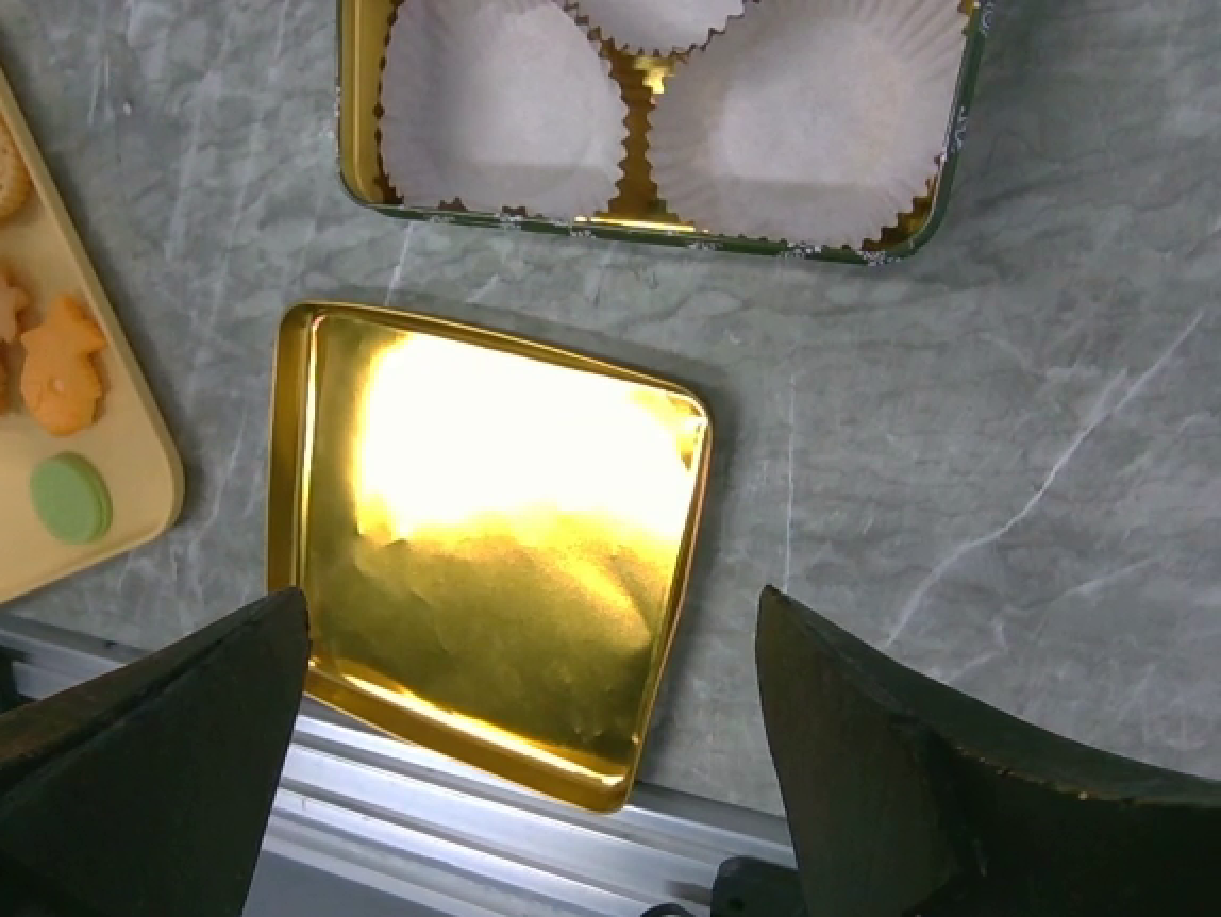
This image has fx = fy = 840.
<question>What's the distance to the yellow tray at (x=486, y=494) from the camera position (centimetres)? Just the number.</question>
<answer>32.4</answer>
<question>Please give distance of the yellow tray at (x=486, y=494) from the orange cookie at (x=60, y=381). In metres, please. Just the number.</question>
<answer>0.209</answer>
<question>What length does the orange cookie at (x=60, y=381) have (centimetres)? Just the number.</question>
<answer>6.3</answer>
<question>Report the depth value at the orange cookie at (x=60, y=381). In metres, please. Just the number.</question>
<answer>0.373</answer>
